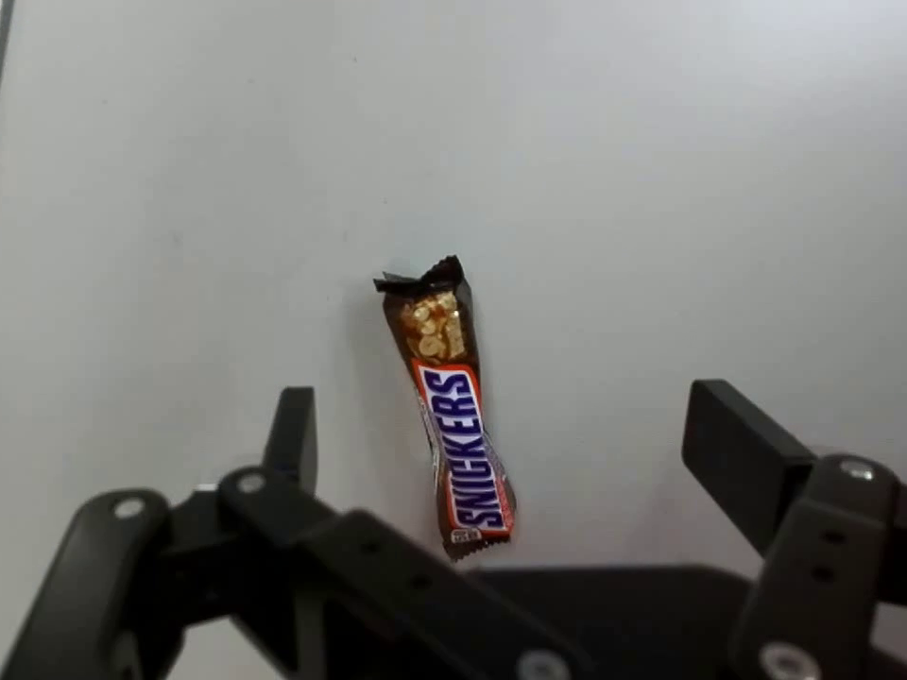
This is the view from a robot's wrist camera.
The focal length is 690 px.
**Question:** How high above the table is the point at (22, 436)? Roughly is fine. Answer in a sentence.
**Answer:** Its height is 0 millimeters.

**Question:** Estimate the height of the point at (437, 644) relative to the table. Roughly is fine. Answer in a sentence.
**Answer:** It's 203 millimeters up.

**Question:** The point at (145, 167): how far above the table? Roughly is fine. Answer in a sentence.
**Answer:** Its height is 0 millimeters.

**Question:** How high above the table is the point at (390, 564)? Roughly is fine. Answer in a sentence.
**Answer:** Its height is 188 millimeters.

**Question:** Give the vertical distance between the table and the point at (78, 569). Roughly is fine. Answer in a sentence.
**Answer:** It's 178 millimeters up.

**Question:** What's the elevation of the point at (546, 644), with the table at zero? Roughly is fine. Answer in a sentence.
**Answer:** It's 205 millimeters up.

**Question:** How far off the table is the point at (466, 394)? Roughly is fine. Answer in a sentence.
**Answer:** Its height is 26 millimeters.

